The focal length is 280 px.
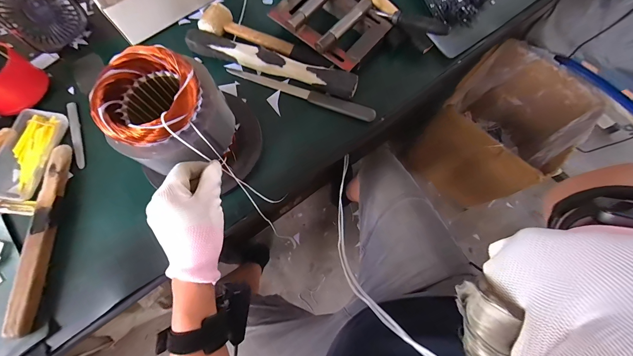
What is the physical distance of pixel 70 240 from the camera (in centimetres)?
41.2

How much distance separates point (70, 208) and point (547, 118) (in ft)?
4.674

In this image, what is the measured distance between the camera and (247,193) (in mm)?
417

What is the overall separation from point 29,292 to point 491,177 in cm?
114.8

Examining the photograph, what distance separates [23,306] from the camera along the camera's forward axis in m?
0.378

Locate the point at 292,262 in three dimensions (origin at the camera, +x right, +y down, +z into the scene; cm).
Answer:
(-9.8, 34.8, 114.0)

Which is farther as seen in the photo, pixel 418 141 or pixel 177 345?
pixel 418 141

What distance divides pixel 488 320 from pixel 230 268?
1.177m

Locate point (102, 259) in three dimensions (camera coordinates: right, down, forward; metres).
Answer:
(-0.316, 0.121, 0.409)

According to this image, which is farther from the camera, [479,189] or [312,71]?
[479,189]

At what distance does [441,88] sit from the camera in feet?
2.750

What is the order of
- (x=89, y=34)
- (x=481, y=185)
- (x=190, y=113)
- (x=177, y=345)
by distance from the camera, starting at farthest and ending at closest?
(x=481, y=185) → (x=89, y=34) → (x=190, y=113) → (x=177, y=345)

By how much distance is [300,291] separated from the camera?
1.105m

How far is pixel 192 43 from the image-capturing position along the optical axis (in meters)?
0.501

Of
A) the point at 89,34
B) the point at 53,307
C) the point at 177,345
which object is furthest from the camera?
the point at 89,34

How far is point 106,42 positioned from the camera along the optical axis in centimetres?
55.3

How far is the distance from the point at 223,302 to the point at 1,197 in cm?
40.5

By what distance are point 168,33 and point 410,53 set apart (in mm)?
489

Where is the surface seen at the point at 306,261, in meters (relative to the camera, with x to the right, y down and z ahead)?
(-0.041, 0.348, 1.149)

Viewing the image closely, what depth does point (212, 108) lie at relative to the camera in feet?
1.205

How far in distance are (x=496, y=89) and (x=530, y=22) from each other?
0.760 feet

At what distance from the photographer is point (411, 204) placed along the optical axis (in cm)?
56.7

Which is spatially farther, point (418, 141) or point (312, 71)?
point (418, 141)
